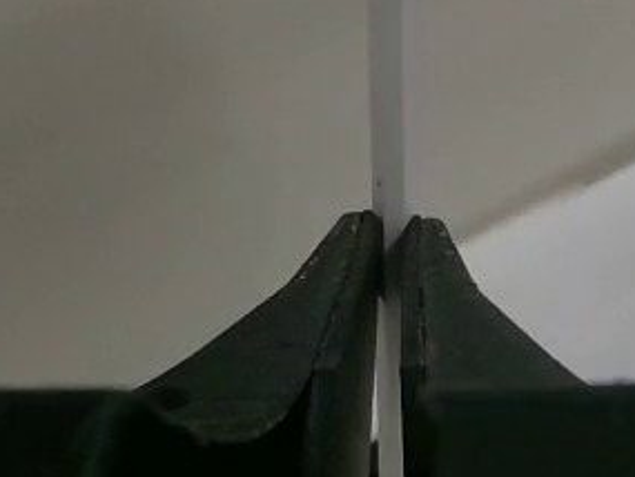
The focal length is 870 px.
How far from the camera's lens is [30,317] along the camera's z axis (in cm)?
52.0

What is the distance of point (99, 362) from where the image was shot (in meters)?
0.569

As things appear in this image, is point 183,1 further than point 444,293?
Yes

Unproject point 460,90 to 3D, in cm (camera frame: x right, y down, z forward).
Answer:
(8.8, -9.1, 52.6)

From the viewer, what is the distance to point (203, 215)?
1.695ft

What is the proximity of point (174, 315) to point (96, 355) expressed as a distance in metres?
0.051

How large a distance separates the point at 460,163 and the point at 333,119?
0.113 metres

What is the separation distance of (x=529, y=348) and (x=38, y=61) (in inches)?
14.29

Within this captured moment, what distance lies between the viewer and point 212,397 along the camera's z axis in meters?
0.078

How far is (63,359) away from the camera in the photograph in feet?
1.819

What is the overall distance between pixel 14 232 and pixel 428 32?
0.805ft

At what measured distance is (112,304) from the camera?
1.763ft

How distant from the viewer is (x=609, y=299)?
1.861ft

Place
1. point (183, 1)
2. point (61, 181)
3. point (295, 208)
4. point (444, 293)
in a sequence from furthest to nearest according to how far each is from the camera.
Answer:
point (295, 208) → point (61, 181) → point (183, 1) → point (444, 293)

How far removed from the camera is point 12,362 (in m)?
0.539

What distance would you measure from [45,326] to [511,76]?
0.314m

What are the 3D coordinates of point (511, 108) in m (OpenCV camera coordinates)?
(0.126, -0.085, 0.554)

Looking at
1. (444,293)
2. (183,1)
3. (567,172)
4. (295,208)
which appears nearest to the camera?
(444,293)

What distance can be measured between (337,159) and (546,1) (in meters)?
0.158

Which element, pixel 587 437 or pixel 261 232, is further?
pixel 261 232

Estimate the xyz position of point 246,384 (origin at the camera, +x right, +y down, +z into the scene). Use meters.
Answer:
(-0.006, 0.013, 0.082)

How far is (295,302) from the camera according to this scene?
106 mm

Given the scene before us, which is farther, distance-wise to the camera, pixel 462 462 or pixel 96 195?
pixel 96 195
